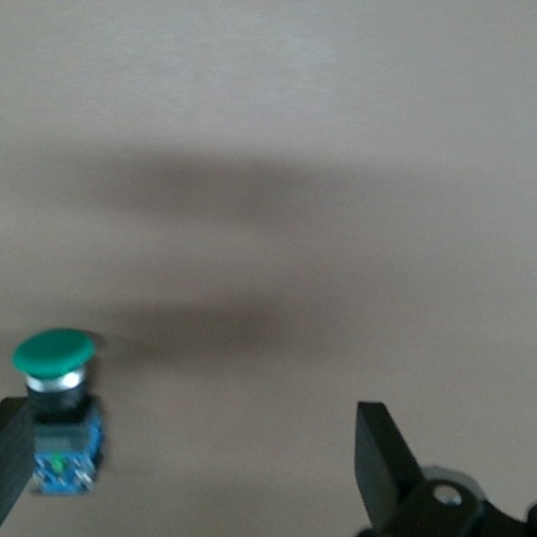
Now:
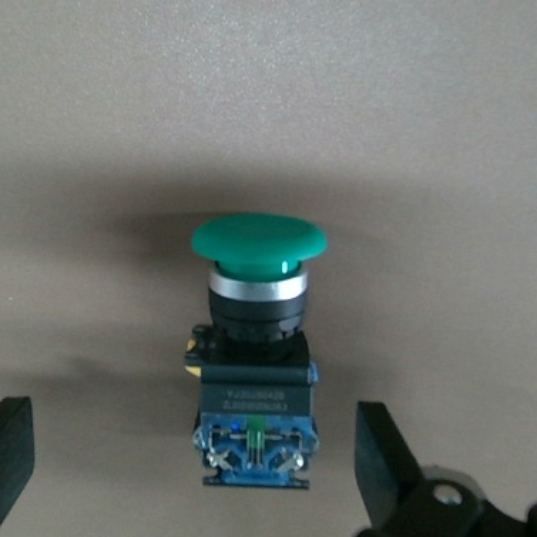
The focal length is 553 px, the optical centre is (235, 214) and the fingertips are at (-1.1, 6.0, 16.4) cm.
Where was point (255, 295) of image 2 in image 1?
[49, 388]
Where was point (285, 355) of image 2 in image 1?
[76, 415]
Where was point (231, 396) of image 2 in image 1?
[40, 444]
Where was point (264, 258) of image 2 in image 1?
[50, 368]
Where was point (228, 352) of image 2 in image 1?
[42, 417]
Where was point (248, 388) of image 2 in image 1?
[49, 439]
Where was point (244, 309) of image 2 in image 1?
[42, 397]
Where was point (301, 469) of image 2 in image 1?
[91, 483]
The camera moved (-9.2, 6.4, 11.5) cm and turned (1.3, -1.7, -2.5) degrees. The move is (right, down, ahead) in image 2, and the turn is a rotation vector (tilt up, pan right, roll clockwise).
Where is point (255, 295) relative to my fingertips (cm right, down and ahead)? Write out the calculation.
In image 1: (49, 388)
Lens distortion: small
Corrected for the turn = (49, 388) rotated by (-1.3, 1.7, 2.5) degrees = (58, 392)
Shift in x = 58 − 255 = -197 px
Pixels from centre = 58 − 235 = -177 px
Depth = (focal length × move right − pixels from centre × move ahead) / shift = (553 × (-9.2) − (-177) × 11.5) / (-197) = (-5087.6 − (-2035.5)) / (-197) = -3052.1 / (-197) = 15.5 cm
Right of the camera = (x − centre x) × depth / focal length = (255 − 235) × 15.5 / 553 = 0.6 cm
Down from the camera = (y − centre y) × depth / focal length = (295 − 214) × 15.5 / 553 = 2.3 cm
Offset = (right, down, depth) − fingertips = (0.6, 2.3, 15.5) − (-1.1, 6.0, 16.4) = (1.7, -3.7, -0.9) cm
Between the fingers? no
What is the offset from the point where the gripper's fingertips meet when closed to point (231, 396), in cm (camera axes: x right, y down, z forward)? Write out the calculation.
In image 1: (40, 444)
Lens distortion: small
Corrected for the turn = (40, 444) rotated by (-1.3, 1.7, 2.5) degrees = (46, 448)
Shift in x = 46 − 231 = -185 px
Pixels from centre = 46 − 235 = -189 px
Depth = (focal length × move right − pixels from centre × move ahead) / shift = (553 × (-9.2) − (-189) × 11.5) / (-185) = (-5087.6 − (-2173.5)) / (-185) = -2914.1 / (-185) = 15.8 cm
Right of the camera = (x − centre x) × depth / focal length = (231 − 235) × 15.8 / 553 = -0.1 cm
Down from the camera = (y − centre y) × depth / focal length = (396 − 214) × 15.8 / 553 = 5.2 cm
Offset = (right, down, depth) − fingertips = (-0.1, 5.2, 15.8) − (-1.1, 6.0, 16.4) = (1.0, -0.8, -0.6) cm
Between the fingers? yes
